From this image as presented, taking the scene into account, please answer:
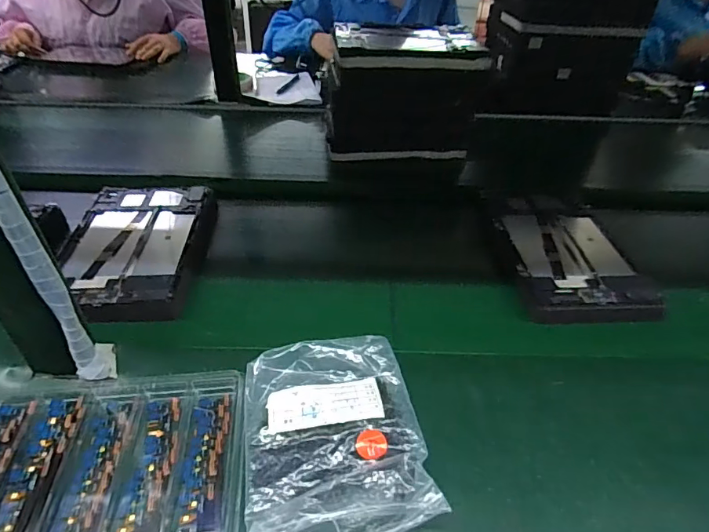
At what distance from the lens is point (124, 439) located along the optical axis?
0.375 m

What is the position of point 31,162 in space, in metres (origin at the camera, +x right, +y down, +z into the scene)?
(-0.824, -0.263, 1.139)

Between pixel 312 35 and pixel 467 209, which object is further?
pixel 312 35

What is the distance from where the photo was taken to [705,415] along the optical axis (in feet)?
1.350

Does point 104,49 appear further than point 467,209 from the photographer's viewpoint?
Yes

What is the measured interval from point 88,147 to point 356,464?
48.27 inches

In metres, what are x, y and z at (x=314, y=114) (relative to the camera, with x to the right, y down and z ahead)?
(-0.092, -0.344, 1.018)

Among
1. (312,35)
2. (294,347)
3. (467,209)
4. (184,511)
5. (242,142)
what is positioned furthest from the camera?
(312,35)

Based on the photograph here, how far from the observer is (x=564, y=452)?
0.382m

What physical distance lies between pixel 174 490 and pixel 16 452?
0.443 ft

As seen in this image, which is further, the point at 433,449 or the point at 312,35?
the point at 312,35

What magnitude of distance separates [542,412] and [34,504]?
16.40 inches

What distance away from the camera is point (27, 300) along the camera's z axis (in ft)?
1.188

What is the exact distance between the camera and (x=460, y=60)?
0.717 m

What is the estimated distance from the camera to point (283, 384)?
15.93 inches

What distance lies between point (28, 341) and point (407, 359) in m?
0.339

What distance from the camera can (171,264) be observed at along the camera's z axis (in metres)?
0.527

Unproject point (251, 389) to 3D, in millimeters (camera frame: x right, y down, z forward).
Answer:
(-94, 112, 406)

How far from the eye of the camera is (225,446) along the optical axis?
1.223ft

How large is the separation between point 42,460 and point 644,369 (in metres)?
0.550

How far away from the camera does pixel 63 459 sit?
0.353 m

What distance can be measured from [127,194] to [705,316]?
76.6 cm

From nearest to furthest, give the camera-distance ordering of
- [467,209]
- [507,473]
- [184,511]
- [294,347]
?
[184,511], [507,473], [294,347], [467,209]
